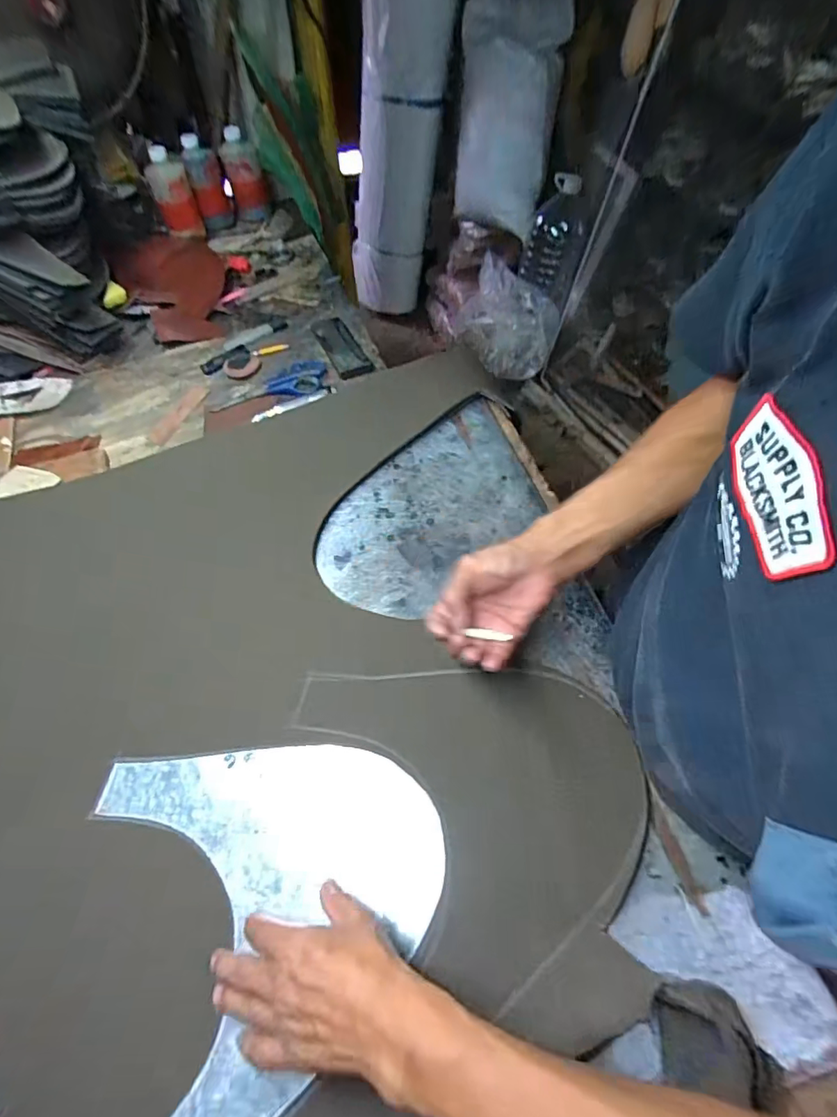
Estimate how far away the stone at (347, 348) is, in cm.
81.9
